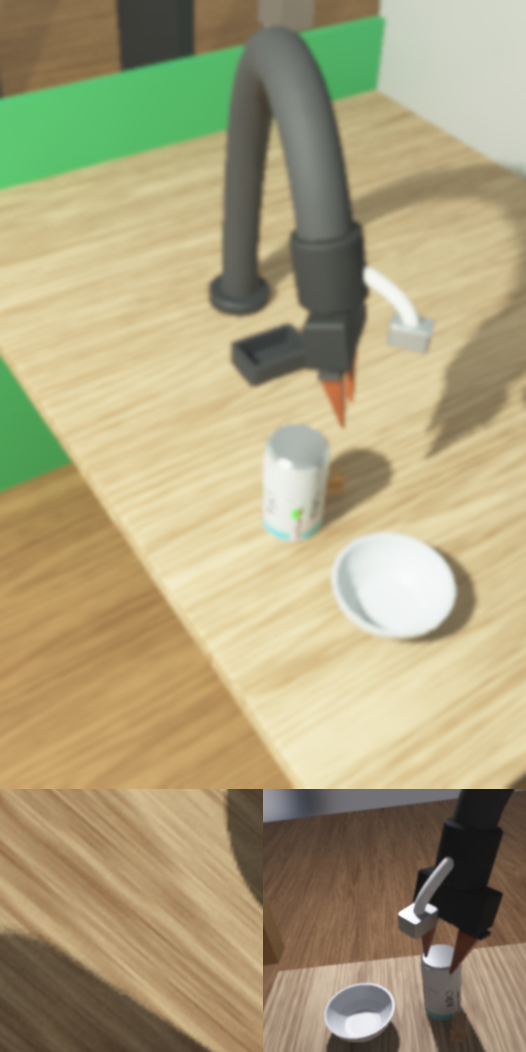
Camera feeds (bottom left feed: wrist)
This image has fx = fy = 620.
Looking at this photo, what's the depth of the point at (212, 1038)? 23.8 cm.
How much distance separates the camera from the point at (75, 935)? 24.1 cm.
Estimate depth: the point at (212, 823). 24.3 cm.
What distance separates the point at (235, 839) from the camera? 24.2 cm.
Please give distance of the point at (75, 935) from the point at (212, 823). 6.9 cm.
